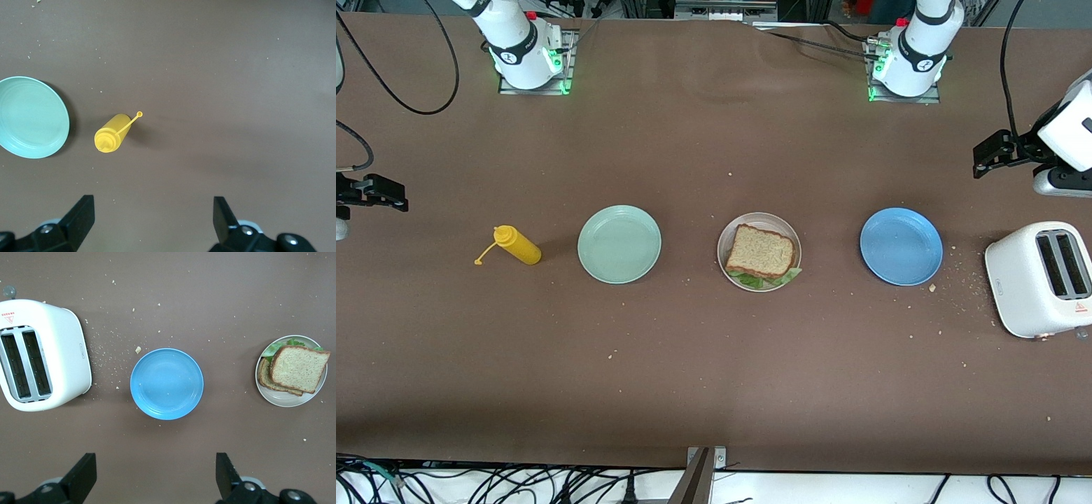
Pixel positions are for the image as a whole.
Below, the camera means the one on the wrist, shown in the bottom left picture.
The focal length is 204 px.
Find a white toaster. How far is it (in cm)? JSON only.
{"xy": [39, 355], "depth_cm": 41.7}
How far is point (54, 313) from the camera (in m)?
0.417
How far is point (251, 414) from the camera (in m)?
0.590
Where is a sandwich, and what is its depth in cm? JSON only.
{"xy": [296, 368], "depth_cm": 50.5}
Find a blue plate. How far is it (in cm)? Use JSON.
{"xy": [166, 383], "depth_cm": 56.6}
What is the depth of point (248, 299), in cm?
53.4
